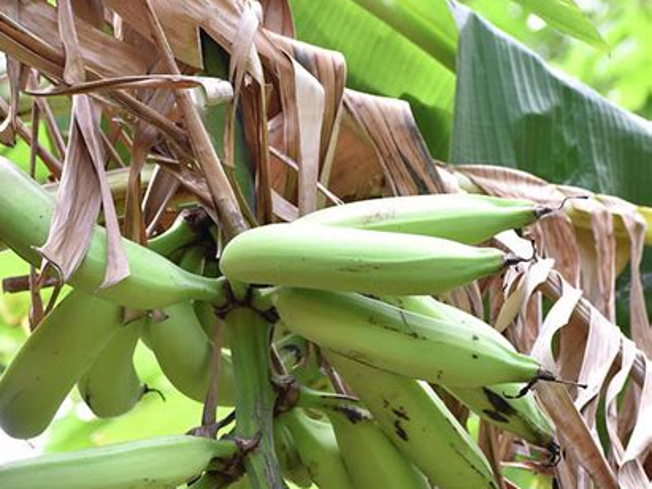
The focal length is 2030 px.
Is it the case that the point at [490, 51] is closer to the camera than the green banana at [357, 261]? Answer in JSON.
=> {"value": false}
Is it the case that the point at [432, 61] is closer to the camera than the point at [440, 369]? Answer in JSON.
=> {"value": false}
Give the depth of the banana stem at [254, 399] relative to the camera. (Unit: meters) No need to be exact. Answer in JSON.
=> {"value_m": 1.4}
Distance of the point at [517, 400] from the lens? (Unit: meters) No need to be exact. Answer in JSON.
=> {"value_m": 1.4}
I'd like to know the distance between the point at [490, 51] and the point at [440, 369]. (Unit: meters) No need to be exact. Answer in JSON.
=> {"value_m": 0.8}
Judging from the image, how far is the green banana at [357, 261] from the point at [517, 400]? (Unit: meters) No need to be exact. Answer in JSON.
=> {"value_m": 0.2}
